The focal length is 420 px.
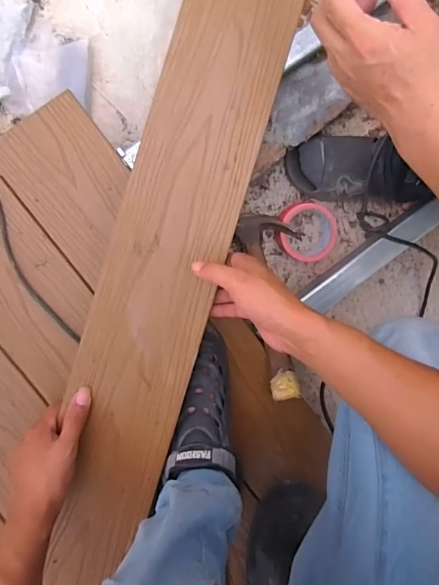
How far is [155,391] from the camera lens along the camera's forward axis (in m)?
0.539

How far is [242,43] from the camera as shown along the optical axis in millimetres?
455

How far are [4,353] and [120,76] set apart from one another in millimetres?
450

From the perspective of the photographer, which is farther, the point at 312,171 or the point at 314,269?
the point at 314,269

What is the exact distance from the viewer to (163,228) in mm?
499

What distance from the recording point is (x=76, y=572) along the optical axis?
57.7cm

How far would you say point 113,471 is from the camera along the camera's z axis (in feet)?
1.834

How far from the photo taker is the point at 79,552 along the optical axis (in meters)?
0.574

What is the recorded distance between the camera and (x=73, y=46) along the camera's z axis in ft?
1.999

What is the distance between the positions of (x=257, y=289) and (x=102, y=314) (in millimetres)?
206

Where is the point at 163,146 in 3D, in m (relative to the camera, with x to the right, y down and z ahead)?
(-0.066, -0.175, 0.476)

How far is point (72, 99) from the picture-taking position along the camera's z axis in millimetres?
535

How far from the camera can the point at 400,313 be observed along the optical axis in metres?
0.768

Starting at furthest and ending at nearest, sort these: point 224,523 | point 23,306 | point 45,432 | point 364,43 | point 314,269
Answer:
1. point 314,269
2. point 23,306
3. point 45,432
4. point 224,523
5. point 364,43

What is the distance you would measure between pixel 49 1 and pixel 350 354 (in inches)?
27.00

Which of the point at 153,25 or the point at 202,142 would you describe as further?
the point at 153,25

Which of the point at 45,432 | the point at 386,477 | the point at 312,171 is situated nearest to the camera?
the point at 386,477

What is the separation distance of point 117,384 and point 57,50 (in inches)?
19.94

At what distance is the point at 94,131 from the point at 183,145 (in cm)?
15.2

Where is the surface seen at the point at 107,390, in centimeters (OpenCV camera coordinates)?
(-13.4, 11.2, 53.9)

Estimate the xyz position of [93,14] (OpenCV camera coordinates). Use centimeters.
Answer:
(-20.4, -45.0, 61.8)

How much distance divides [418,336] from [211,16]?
1.399 feet

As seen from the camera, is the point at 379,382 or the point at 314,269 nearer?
the point at 379,382
